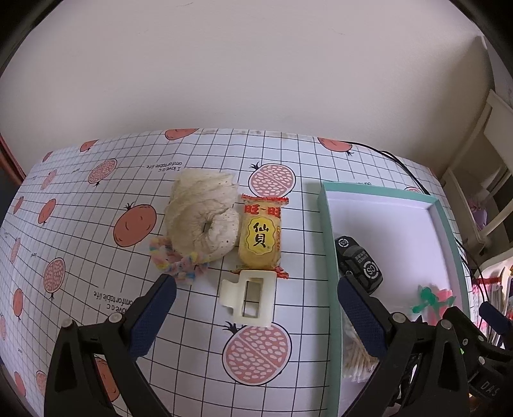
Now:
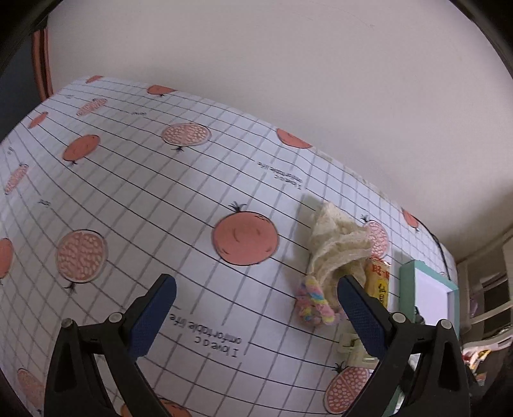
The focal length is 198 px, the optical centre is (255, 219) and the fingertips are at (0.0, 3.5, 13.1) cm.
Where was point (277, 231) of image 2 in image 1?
[156, 211]
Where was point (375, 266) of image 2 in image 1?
[248, 207]
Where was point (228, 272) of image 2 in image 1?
[122, 253]
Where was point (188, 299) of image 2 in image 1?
[102, 279]
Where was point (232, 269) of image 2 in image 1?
[125, 250]
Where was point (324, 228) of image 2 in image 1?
[177, 193]
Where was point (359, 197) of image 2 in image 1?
[250, 149]
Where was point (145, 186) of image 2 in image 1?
[80, 218]
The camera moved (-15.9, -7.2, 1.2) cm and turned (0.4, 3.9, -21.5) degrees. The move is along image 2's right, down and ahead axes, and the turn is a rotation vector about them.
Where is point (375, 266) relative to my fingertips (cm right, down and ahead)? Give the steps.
Same point in image 1: (248, 207)
Lens distortion: too large to triangulate
Estimated depth: about 19.8 cm
Right of the camera: about 14.2 cm
Down from the camera: about 5.6 cm
From the fingertips = (right, down, depth) - fingertips = (14.2, 5.6, 19.8) - (0.0, 3.5, 13.1) = (14.2, 2.1, 6.7) cm
Is that point where the fingertips would close? no
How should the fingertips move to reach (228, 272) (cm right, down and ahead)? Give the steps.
Same point in image 1: (122, 253)
Lens distortion: too large to triangulate
Estimated depth: about 18.0 cm
Right of the camera: about -2.5 cm
Down from the camera: about 5.0 cm
From the fingertips = (right, down, depth) - fingertips = (-2.5, 5.0, 18.0) - (0.0, 3.5, 13.1) = (-2.5, 1.5, 4.9) cm
Is that point where the fingertips would close? no
